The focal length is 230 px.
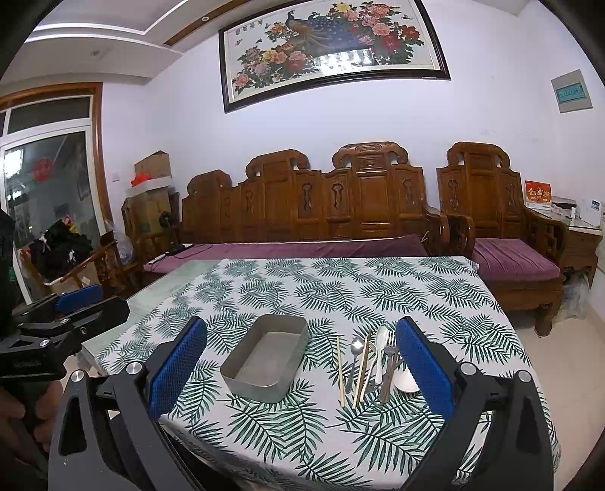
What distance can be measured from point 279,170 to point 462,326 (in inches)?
62.15

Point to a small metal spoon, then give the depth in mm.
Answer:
[356, 351], 448 mm

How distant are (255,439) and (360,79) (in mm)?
1901

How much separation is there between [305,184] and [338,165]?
10.84 inches

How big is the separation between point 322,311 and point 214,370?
1.065 feet

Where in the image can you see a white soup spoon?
(405, 382)

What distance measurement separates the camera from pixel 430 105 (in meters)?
1.176

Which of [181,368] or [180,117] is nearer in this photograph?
[181,368]

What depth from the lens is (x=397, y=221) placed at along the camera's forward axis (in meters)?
1.434

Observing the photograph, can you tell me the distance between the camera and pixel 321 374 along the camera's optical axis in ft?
1.351

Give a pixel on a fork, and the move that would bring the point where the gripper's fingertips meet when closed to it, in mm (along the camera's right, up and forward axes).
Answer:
[388, 363], offset (172, -178, 274)

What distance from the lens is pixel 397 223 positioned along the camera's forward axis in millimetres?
1435

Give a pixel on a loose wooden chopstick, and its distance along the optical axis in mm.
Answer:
[340,372], 404 mm

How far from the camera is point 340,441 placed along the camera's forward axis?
0.872 ft

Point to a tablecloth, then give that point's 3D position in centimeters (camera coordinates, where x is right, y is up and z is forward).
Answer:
(397, 287), at (29.7, -10.1, 67.1)

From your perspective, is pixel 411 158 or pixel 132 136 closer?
pixel 411 158

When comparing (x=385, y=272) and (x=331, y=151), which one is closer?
(x=385, y=272)

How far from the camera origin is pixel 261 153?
1.716 m

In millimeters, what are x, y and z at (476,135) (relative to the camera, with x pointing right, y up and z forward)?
(1222, 834, 1116)

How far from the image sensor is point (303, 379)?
1.333ft

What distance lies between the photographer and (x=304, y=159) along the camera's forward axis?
1605 mm

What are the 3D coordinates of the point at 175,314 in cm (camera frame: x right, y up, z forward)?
(-42.4, -19.9, 68.5)
